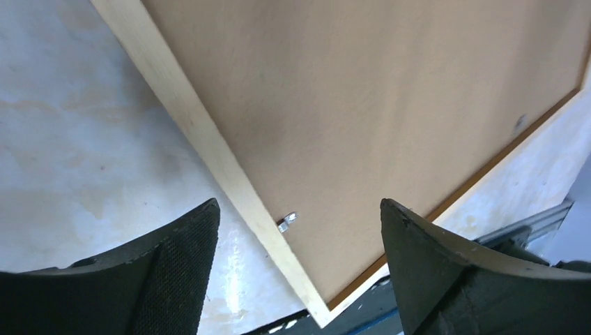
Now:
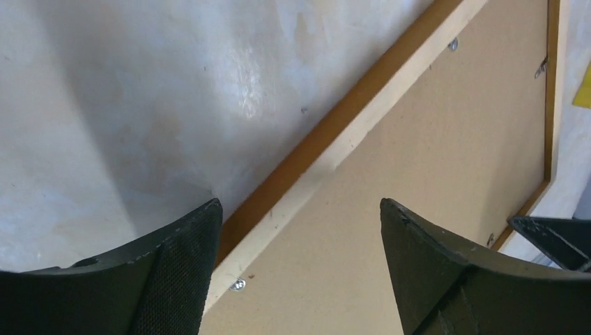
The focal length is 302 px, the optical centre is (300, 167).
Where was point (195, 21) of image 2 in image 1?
out of view
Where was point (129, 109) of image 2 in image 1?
out of view
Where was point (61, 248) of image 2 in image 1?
out of view
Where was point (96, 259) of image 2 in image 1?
on the gripper
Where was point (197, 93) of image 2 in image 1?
out of view
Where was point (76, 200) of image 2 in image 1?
out of view
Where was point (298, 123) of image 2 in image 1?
out of view
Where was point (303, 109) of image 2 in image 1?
out of view
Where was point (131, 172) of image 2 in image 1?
out of view
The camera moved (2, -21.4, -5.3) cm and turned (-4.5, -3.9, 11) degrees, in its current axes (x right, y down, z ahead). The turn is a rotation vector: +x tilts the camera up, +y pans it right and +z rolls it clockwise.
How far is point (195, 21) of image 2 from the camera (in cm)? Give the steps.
Match in image 1: out of view, so can't triangulate
Depth by eye ~ 11.7 cm
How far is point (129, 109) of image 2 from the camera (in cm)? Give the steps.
Match in image 1: out of view, so can't triangulate
Depth by eye ~ 11.5 cm
